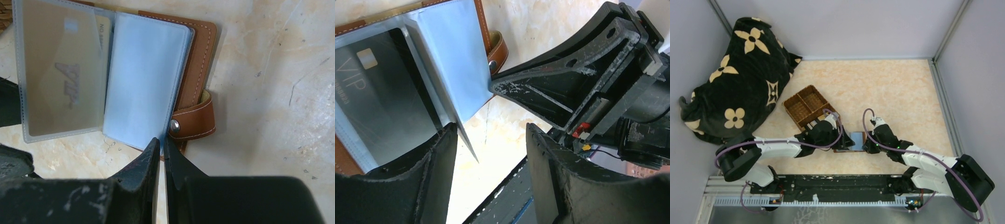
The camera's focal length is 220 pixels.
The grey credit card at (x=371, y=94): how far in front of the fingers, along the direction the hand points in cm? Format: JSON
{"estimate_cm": 1.1}
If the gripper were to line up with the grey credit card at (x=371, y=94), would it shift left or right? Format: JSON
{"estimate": "left"}
